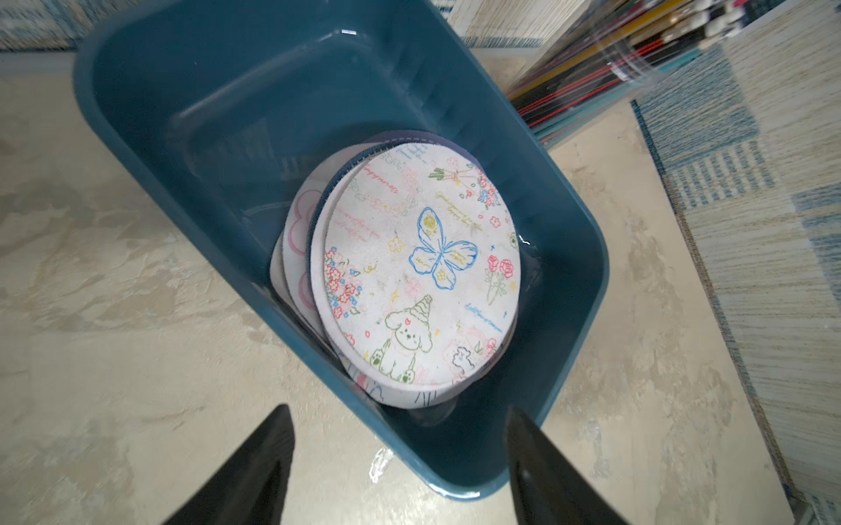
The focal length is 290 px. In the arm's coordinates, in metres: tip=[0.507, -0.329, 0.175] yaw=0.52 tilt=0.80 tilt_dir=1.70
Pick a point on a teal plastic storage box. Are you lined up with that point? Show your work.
Teal plastic storage box: pixel (182, 113)
Spot straight below the gripper: (350, 380)
Offset right in the image ~ -0.129 m
Offset up in the image ~ 0.175 m
Image right, in the arm's axes = (cos(yaw), sin(yaw)) = (cos(0.52), sin(0.52)) = (0.868, 0.497)
Image up, in the arm's axes = (-sin(yaw), cos(yaw)) = (-0.497, 0.868)
Move = offset right * image right + offset up * image up = -0.129 * (0.868, 0.497) + 0.175 * (-0.497, 0.868) = (-0.199, 0.088) m
Goal = tip + move = (0.507, -0.329) + (-0.199, 0.088) = (0.308, -0.241) m
Distance to move = sqrt((-0.199)**2 + 0.088**2) = 0.218 m
Lined up (within 0.02 m)? 0.218 >= 0.02, so no
